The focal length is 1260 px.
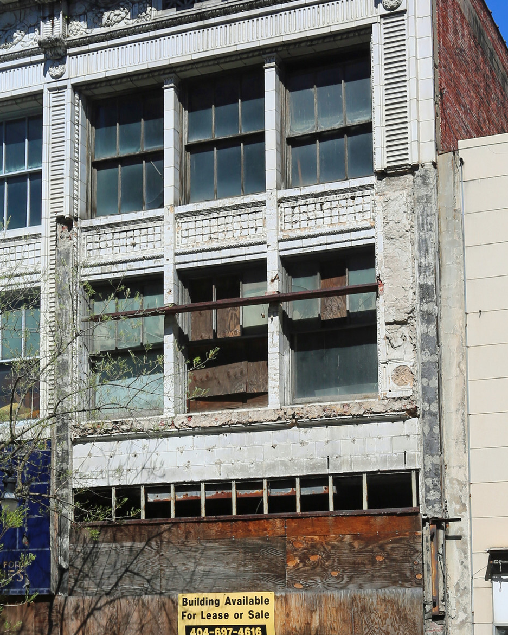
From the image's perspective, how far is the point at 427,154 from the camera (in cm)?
2263

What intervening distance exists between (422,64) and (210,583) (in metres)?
10.1

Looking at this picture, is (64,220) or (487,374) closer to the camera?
(487,374)

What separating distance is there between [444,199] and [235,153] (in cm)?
467

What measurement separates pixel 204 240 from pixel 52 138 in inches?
166

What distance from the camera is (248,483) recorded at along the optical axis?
75.4 ft

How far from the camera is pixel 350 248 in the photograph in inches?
913

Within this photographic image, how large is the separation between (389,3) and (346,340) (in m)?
6.31

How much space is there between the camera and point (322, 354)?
76.8 ft

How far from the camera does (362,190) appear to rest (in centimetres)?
2327

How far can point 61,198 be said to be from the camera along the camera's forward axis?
25768 millimetres

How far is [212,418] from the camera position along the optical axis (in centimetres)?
2352

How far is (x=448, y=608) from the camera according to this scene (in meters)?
21.0

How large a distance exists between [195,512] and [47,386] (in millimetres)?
4023

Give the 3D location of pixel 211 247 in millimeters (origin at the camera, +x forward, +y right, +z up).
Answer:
(24348, -825, 1359)

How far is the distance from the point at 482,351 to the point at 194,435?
5.58m

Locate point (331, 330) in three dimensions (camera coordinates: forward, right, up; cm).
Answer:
(2337, 143, -24)

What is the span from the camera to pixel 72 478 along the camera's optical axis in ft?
80.4

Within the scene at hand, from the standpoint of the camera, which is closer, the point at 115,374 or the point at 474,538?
the point at 474,538

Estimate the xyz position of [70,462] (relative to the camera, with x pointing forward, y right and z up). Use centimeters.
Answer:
(2468, -357, -281)
